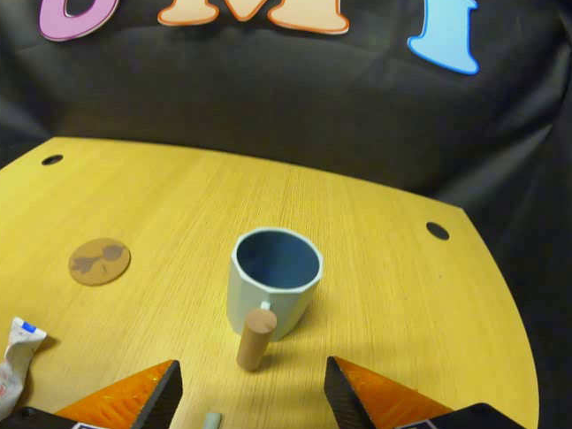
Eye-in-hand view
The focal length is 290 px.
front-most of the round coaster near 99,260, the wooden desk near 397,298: the round coaster
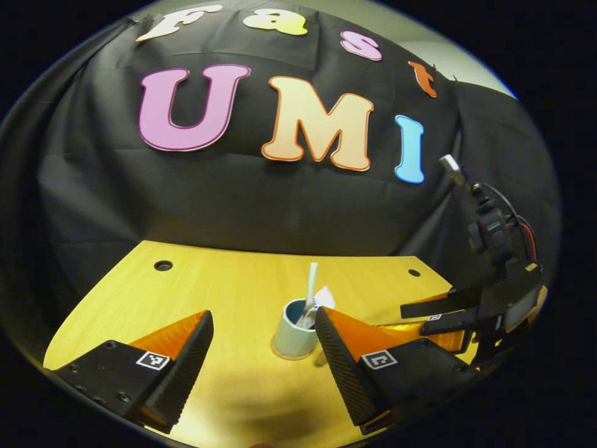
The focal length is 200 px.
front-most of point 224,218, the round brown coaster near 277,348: the round brown coaster near 277,348
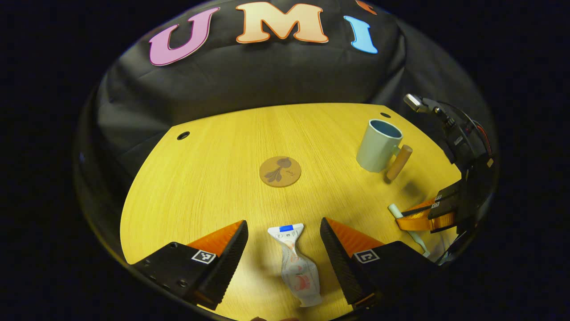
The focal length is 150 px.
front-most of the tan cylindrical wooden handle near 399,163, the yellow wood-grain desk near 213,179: the tan cylindrical wooden handle
